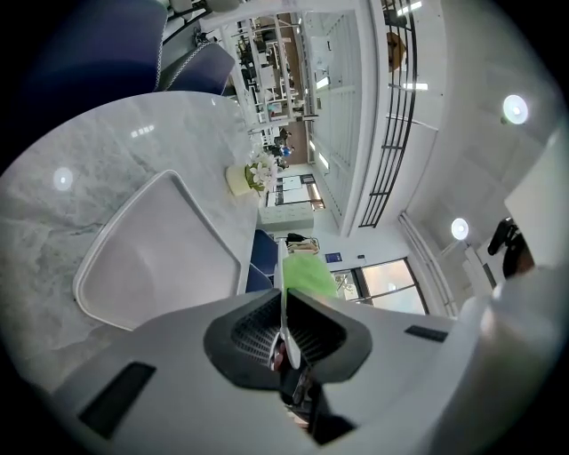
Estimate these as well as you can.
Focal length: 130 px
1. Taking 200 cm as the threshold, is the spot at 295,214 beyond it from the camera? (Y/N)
Y
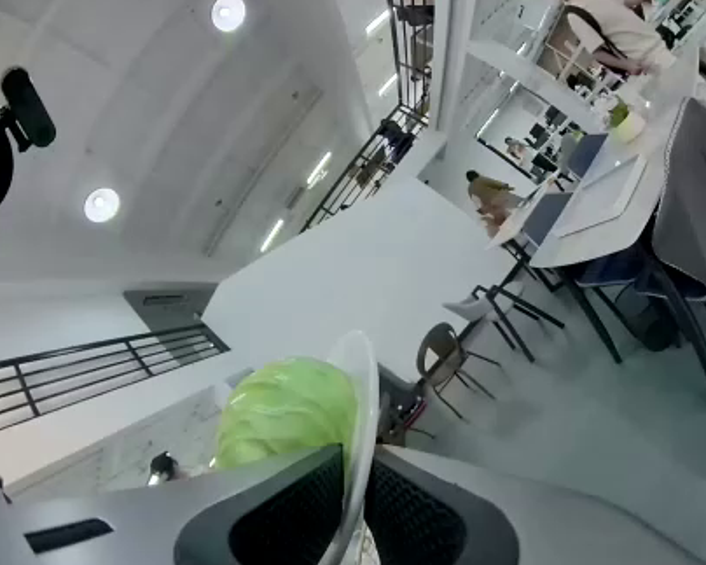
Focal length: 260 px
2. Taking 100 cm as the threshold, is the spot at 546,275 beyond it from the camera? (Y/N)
Y
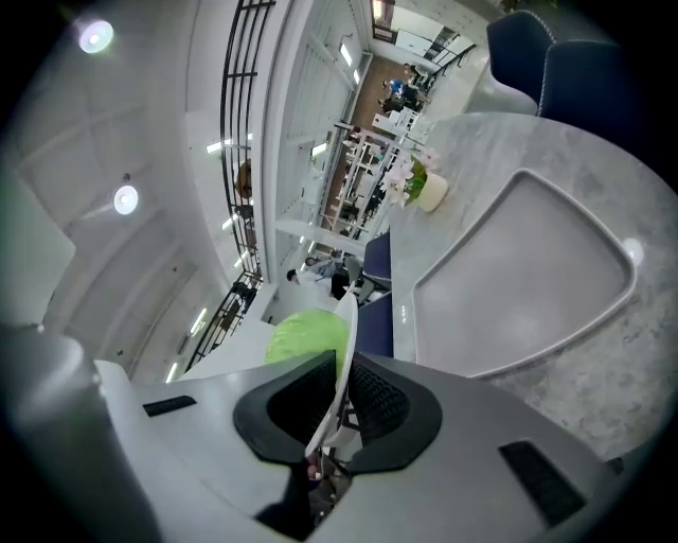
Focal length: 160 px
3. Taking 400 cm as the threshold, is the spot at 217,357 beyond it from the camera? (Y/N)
N
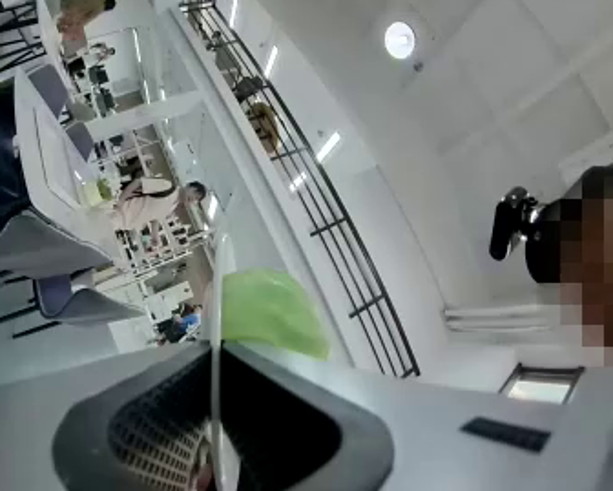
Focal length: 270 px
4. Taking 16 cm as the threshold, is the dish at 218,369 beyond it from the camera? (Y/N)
N
